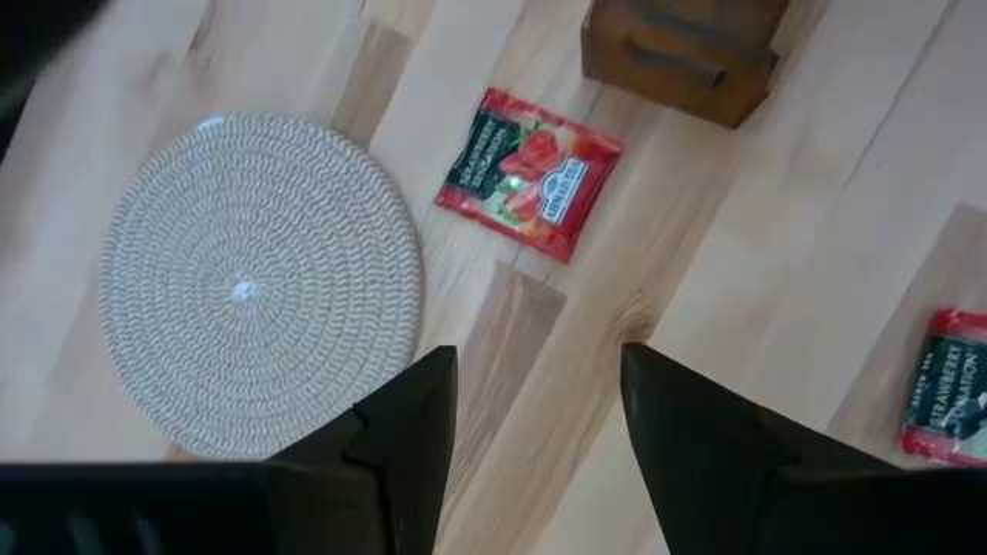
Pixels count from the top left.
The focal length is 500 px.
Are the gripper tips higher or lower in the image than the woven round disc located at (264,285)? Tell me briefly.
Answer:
The gripper tips are lower in the image.
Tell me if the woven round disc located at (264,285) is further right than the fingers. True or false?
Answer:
False
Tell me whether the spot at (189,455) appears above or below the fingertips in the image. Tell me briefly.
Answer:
In the image, the spot at (189,455) is below the fingertips.
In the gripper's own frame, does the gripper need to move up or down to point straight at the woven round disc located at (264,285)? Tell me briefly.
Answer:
It's down.
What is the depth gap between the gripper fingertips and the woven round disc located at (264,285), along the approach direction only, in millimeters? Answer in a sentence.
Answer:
The along-axis distance from the fingertips to the woven round disc located at (264,285) works out to 157 mm.
